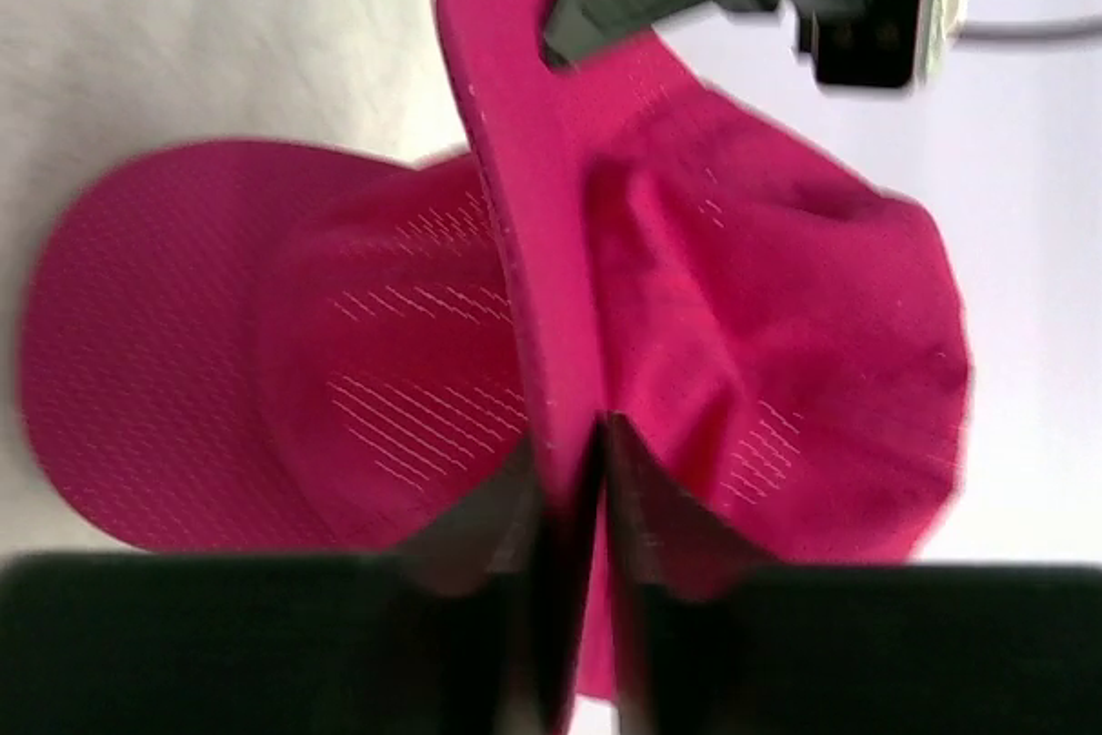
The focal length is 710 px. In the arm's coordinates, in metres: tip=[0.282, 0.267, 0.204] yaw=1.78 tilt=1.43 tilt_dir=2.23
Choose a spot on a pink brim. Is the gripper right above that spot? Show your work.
Pink brim: at (148, 339)
Going straight down, the gripper lands: left of the image
Error right in the image ≈ 0.055 m
Error up in the image ≈ -0.014 m
Image right, in the arm's axes = (cos(yaw), sin(yaw)) = (cos(1.78), sin(1.78)) = (-0.208, 0.978)
Image up, in the arm's axes = (-sin(yaw), cos(yaw)) = (-0.978, -0.208)
Move = error right × image right + error up × image up = 0.055 × (-0.208, 0.978) + (-0.014) × (-0.978, -0.208) = (0.002, 0.057) m
Target = tip + move = (0.282, 0.267) + (0.002, 0.057) = (0.284, 0.324) m
Distance to move = √(0.002² + 0.057²) = 0.057 m
Lined up (within 0.02 m)? 0.057 ≥ 0.02, so no
